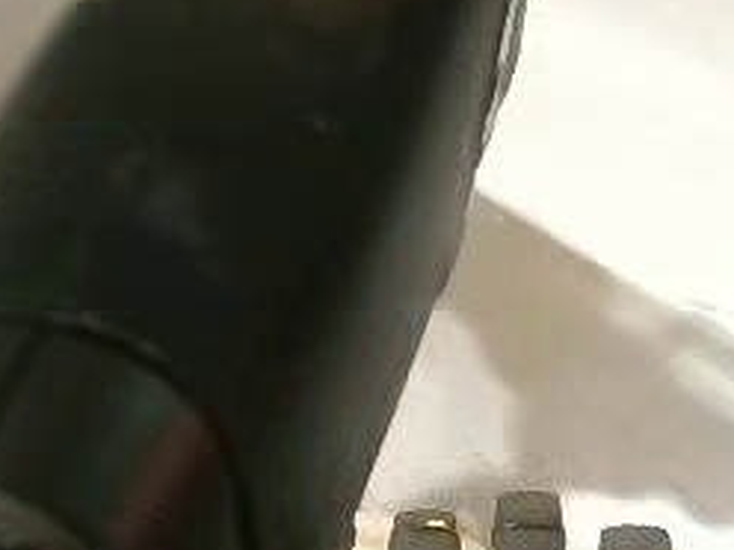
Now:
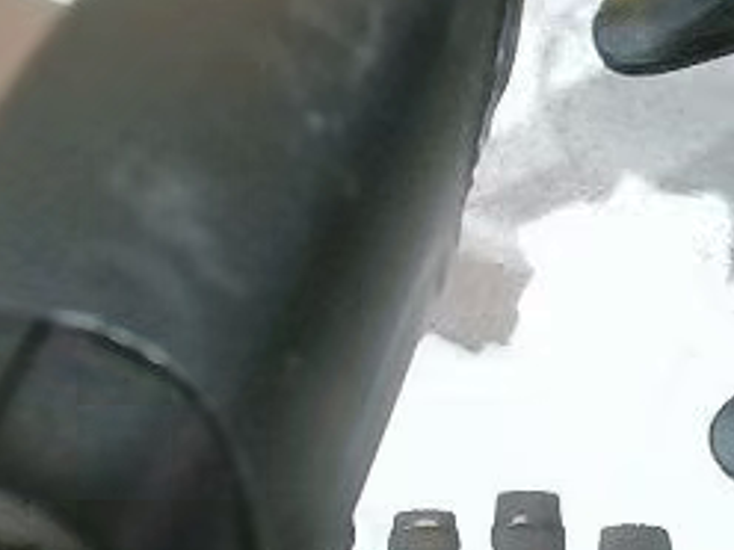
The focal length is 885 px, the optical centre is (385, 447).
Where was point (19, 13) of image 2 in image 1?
hidden
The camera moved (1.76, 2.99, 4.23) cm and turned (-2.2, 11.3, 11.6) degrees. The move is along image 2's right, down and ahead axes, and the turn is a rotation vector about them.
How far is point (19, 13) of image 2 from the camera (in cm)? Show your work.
In image 1: hidden, so can't triangulate
Estimated depth ≈ 87.7 cm
